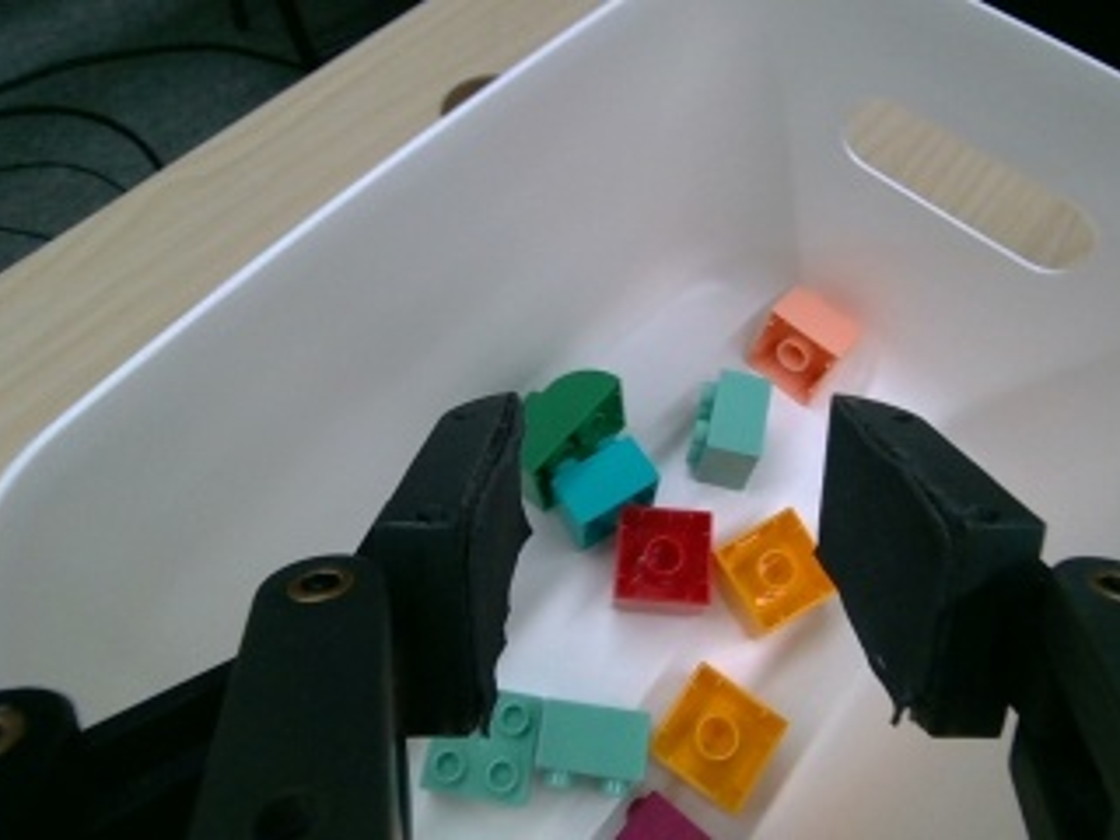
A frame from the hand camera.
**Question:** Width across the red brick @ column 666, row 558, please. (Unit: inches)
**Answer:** 1.3 inches wide.

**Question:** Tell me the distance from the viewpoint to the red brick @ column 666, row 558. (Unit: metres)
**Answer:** It's 0.254 metres away.

